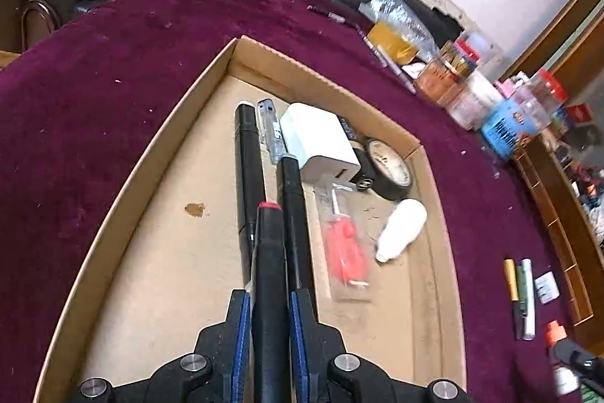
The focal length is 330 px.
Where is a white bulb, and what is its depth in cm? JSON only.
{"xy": [399, 228], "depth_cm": 22.7}
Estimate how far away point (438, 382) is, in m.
0.068
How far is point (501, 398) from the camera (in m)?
0.214
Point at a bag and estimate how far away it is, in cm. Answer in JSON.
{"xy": [344, 252], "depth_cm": 19.8}
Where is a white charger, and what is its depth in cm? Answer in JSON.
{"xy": [324, 143], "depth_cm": 22.2}
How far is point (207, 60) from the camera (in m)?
0.265
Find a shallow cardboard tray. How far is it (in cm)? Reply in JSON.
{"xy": [136, 199], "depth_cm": 14.4}
